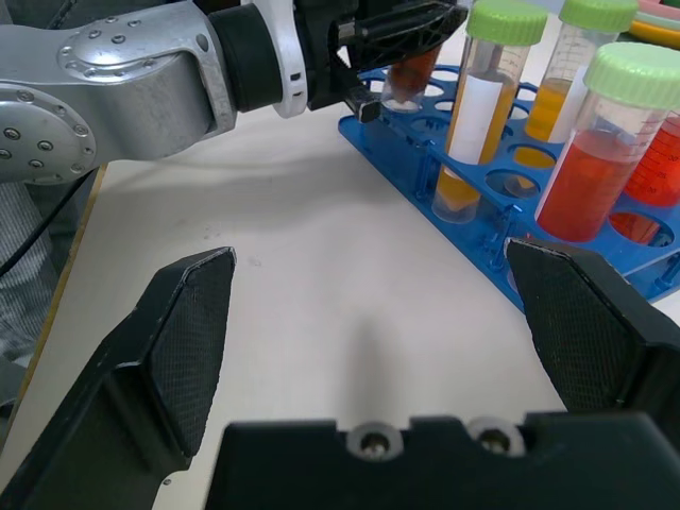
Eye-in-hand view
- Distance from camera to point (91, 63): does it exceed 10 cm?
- Yes
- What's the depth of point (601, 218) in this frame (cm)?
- 17.9 cm
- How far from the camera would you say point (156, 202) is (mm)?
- 265 mm
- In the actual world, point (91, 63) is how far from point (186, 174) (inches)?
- 4.9 in
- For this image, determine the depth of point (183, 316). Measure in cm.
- 7.2 cm
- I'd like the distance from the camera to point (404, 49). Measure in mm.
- 213 mm
